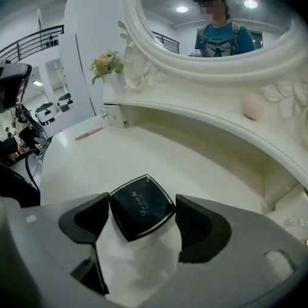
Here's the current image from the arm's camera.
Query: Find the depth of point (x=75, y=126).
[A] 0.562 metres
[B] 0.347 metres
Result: B
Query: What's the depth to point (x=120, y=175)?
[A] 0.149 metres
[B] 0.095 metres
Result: A
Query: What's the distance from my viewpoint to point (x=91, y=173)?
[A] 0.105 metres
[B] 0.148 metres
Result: B
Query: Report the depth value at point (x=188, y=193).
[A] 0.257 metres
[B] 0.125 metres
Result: B
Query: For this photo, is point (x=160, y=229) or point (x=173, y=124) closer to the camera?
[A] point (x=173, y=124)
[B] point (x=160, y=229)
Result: B
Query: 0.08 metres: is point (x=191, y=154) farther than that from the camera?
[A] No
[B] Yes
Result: B
